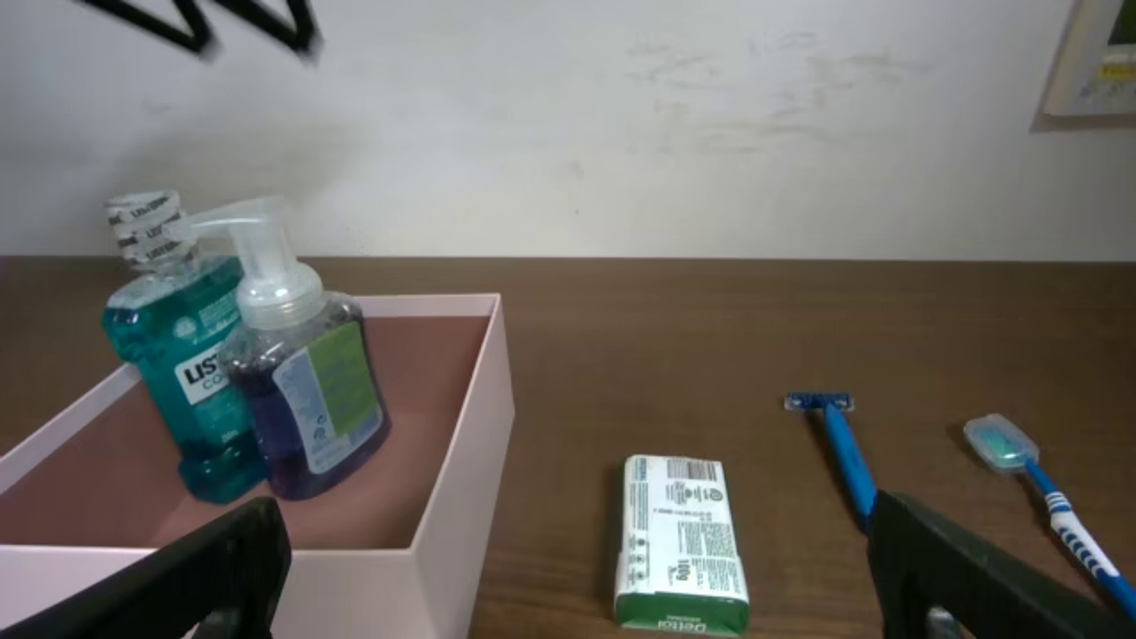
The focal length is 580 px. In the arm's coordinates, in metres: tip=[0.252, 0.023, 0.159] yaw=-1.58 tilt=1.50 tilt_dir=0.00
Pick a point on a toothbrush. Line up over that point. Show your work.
Toothbrush: pixel (1003, 446)
Going straight down, the gripper lands: below the image
Gap right in the image ≈ 0.243 m
Gap up in the image ≈ 0.187 m
Image right, in the arm's axes = (cos(yaw), sin(yaw)) = (cos(-1.58), sin(-1.58)) = (-0.009, -1.000)
Image up, in the arm's axes = (-sin(yaw), cos(yaw)) = (1.000, -0.009)
Move = gap right · image right + gap up · image up = 0.243 · (-0.009, -1.000) + 0.187 · (1.000, -0.009) = (0.185, -0.245) m
Goal = tip + move = (0.252, 0.023) + (0.185, -0.245) = (0.437, -0.222) m
Length of the move = √(0.185² + (-0.245)²) = 0.307 m
Lined up before moving (within 0.02 m)? 0.307 ≥ 0.02, so no
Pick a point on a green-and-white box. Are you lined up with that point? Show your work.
Green-and-white box: pixel (680, 577)
Going straight down, the gripper lands: below the image
Gap right in the image ≈ 0.043 m
Gap up in the image ≈ 0.097 m
Image right, in the arm's axes = (cos(yaw), sin(yaw)) = (cos(-1.58), sin(-1.58)) = (-0.009, -1.000)
Image up, in the arm's axes = (-sin(yaw), cos(yaw)) = (1.000, -0.009)
Move = gap right · image right + gap up · image up = 0.043 · (-0.009, -1.000) + 0.097 · (1.000, -0.009) = (0.097, -0.044) m
Goal = tip + move = (0.252, 0.023) + (0.097, -0.044) = (0.349, -0.021) m
Length of the move = √(0.097² + (-0.044)²) = 0.107 m
Lined up (within 0.02 m)? 0.107 ≥ 0.02, so no
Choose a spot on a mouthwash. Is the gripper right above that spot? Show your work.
Mouthwash: pixel (171, 316)
Going straight down, the gripper lands: below the image
Gap right in the image ≈ -0.197 m
Gap up in the image ≈ 0.178 m
Image right, in the arm's axes = (cos(yaw), sin(yaw)) = (cos(-1.58), sin(-1.58)) = (-0.009, -1.000)
Image up, in the arm's axes = (-sin(yaw), cos(yaw)) = (1.000, -0.009)
Move = gap right · image right + gap up · image up = -0.197 · (-0.009, -1.000) + 0.178 · (1.000, -0.009) = (0.180, 0.195) m
Goal = tip + move = (0.252, 0.023) + (0.180, 0.195) = (0.432, 0.218) m
Length of the move = √(0.180² + 0.195²) = 0.265 m
Lined up (within 0.02 m)? 0.265 ≥ 0.02, so no
